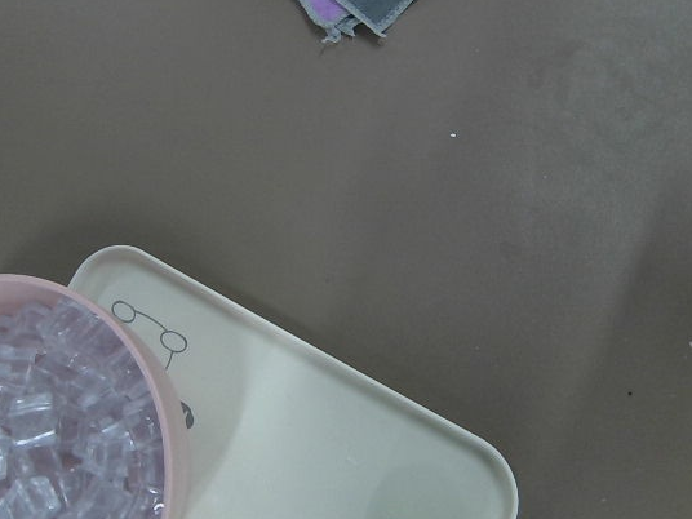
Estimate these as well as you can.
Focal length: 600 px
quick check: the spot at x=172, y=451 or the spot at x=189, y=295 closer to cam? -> the spot at x=172, y=451
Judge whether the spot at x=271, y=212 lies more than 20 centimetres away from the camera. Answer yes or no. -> yes
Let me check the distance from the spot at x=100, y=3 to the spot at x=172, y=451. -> ~34.3 centimetres
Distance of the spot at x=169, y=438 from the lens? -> ~27.6 centimetres
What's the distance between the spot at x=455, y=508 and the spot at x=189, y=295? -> ~20.6 centimetres
